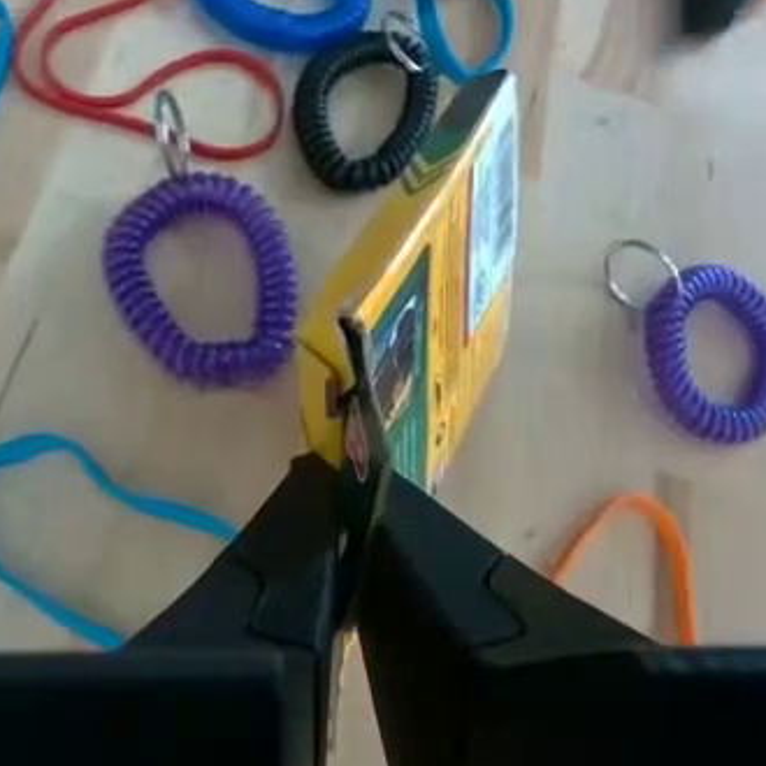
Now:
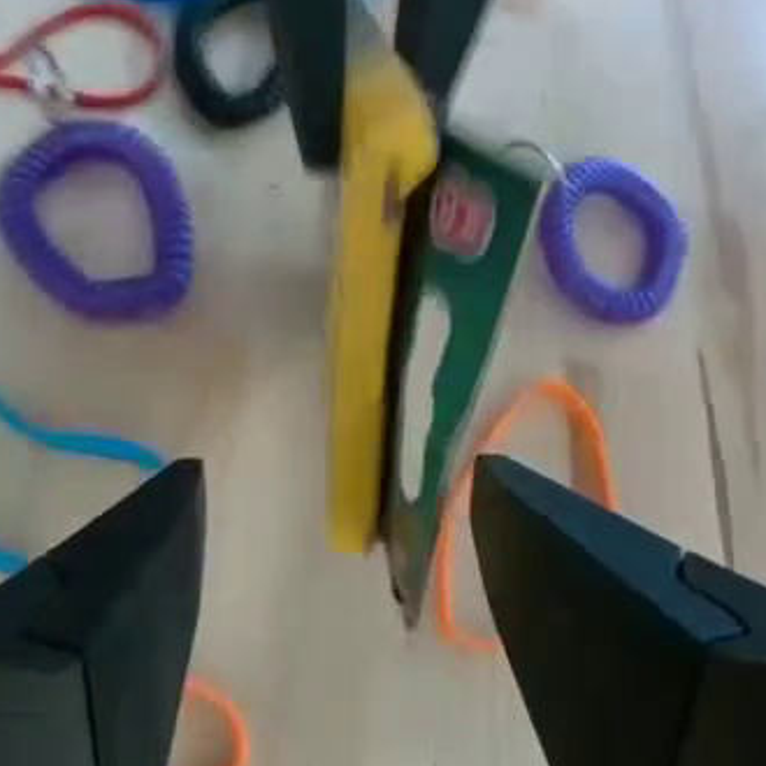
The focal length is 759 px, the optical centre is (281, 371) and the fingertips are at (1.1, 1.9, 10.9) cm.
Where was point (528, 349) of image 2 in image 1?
[619, 456]
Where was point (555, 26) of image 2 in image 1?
[676, 115]
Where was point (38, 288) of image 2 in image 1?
[138, 344]
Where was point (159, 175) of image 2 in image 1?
[268, 237]
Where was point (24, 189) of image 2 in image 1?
[133, 238]
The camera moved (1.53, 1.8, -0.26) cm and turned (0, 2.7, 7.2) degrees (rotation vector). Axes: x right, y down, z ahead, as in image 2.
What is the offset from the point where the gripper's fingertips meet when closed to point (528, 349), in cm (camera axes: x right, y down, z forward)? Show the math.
In image 1: (619, 456)
Lens distortion: small
With the camera's turn undone = (619, 456) rotated by (0, -2.7, -7.2) degrees = (585, 414)
Shift in y = 414 - 349 = 65 px
Pixels from centre = 414 - 371 = 43 px
Depth = (focal length · move down - pixels from centre · move ahead) / shift = (759 · 1.8 - 43 · (-0.26)) / 65 = (1366.2 - (-11.18)) / 65 = 1377.38 / 65 = 21.2 cm
Right of the camera = (x - centre x) · depth / focal length = (528 - 281) · 21.2 / 759 = 6.9 cm
Down from the camera = (y - centre y) · depth / focal length = (349 - 371) · 21.2 / 759 = -0.6 cm
Offset = (right, down, depth) - fingertips = (6.9, -0.6, 21.2) - (1.1, 1.9, 10.9) = (5.8, -2.5, 10.3) cm
Between the fingers? no
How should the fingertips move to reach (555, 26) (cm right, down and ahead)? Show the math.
In image 1: (676, 115)
Lens distortion: small
With the camera's turn undone = (676, 115) rotated by (0, -2.7, -7.2) degrees = (598, 76)
Shift in y = 76 - 26 = 50 px
Pixels from centre = 76 - 371 = -295 px
Depth = (focal length · move down - pixels from centre · move ahead) / shift = (759 · 1.8 - (-295) · (-0.26)) / 50 = (1366.2 - 76.7) / 50 = 1289.5 / 50 = 25.8 cm
Right of the camera = (x - centre x) · depth / focal length = (555 - 281) · 25.8 / 759 = 9.3 cm
Down from the camera = (y - centre y) · depth / focal length = (26 - 371) · 25.8 / 759 = -11.7 cm
Offset = (right, down, depth) - fingertips = (9.3, -11.7, 25.8) - (1.1, 1.9, 10.9) = (8.2, -13.6, 14.9) cm
Between the fingers? no
